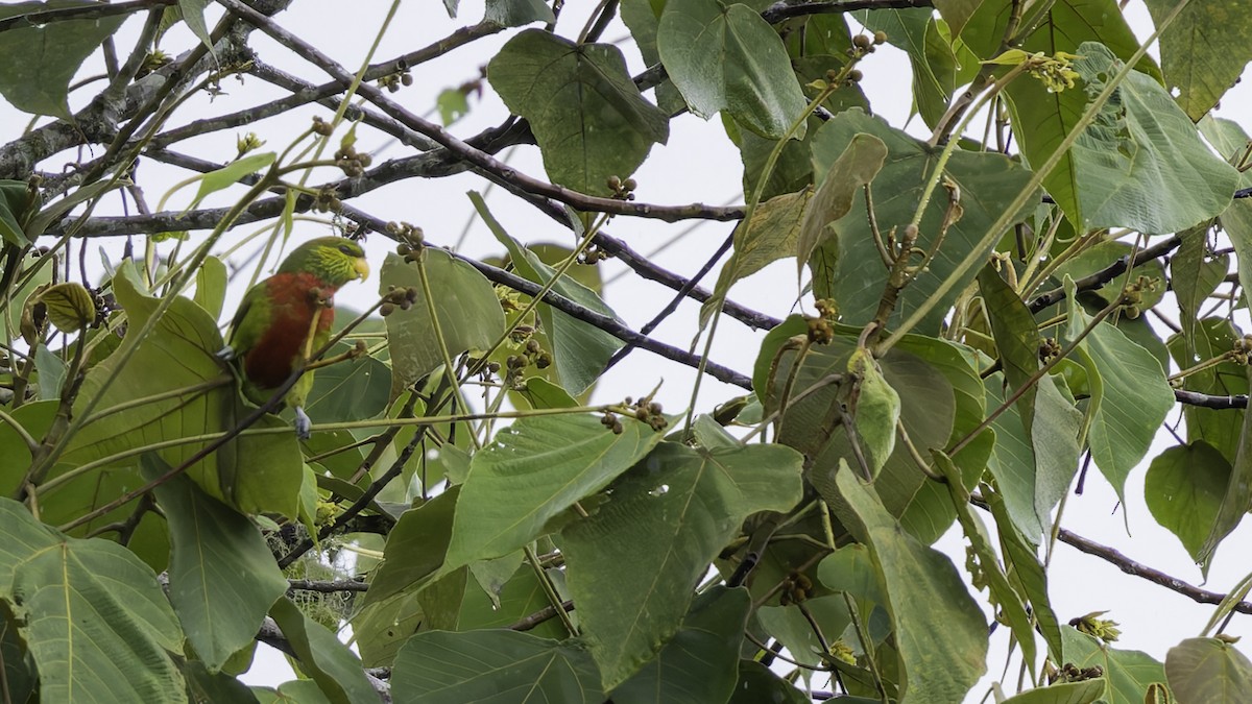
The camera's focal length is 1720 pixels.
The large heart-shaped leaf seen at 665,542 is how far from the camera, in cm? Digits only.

110.1

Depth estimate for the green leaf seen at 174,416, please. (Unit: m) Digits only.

1.162

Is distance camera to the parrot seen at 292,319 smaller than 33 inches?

no

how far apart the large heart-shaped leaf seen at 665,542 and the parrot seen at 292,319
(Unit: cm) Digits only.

30.9

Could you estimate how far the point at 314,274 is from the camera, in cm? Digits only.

123.9

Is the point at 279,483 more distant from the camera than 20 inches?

yes

